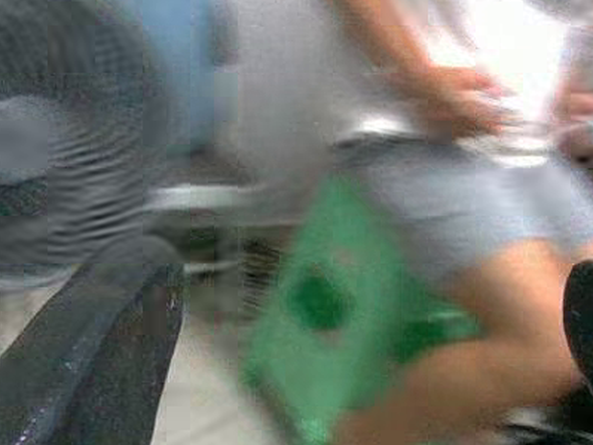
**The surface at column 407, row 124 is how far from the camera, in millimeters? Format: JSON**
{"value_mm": 875}

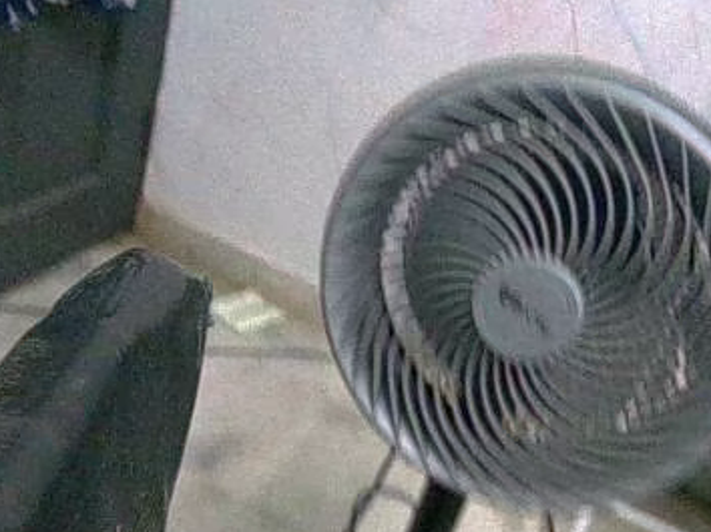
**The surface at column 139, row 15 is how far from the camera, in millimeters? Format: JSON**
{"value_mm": 1309}

